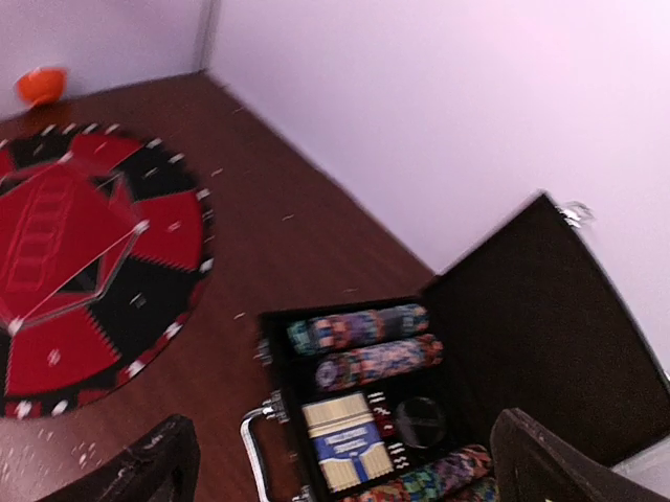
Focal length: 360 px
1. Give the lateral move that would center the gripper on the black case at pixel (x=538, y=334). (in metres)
Just about 0.210 m to the right.
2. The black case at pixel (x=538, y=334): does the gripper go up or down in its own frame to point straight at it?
It's down in the gripper's frame.
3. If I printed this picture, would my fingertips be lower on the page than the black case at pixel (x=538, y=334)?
Yes.
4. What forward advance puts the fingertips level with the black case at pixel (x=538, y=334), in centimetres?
20.5 cm ahead.
